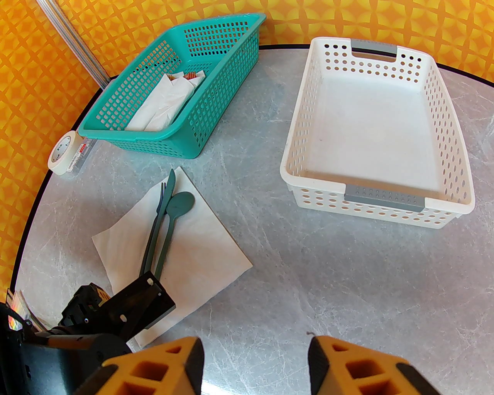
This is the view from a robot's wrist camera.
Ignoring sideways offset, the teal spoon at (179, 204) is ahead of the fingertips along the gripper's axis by 26.3 centimeters.
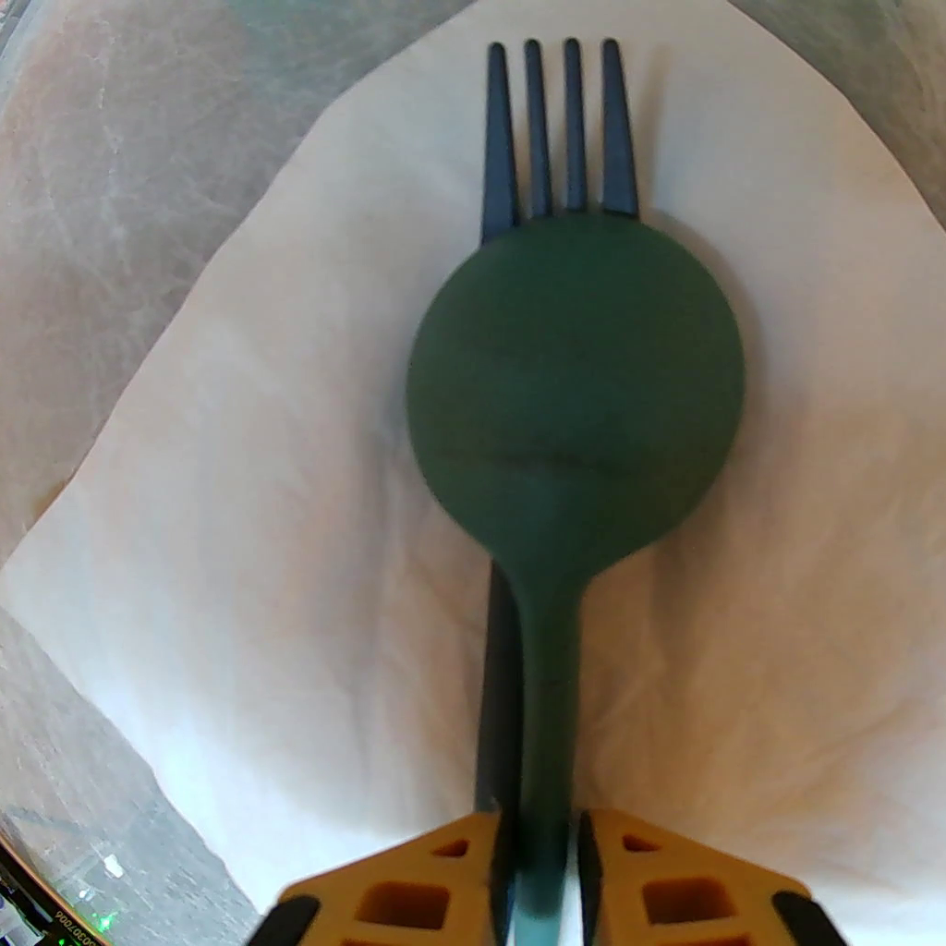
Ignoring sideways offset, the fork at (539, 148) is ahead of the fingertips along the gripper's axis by 3.4 centimeters.
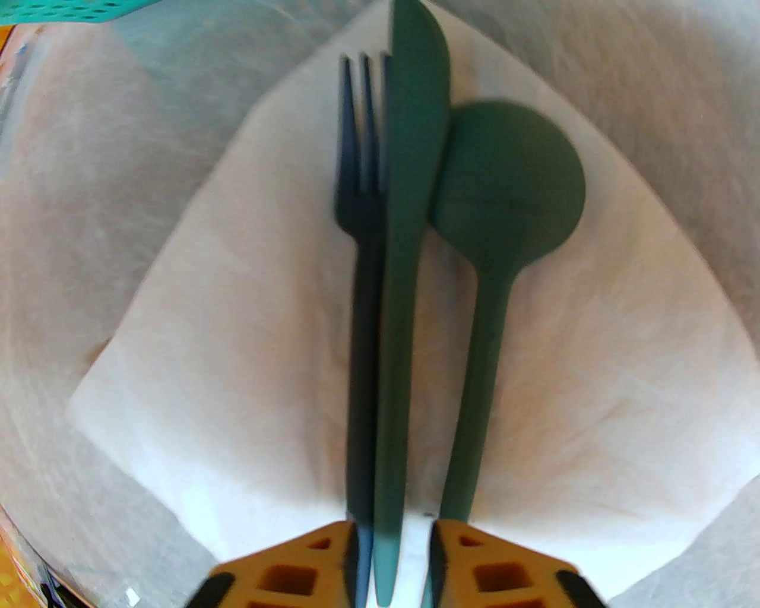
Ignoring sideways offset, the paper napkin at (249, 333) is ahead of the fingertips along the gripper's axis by 4.1 centimeters.
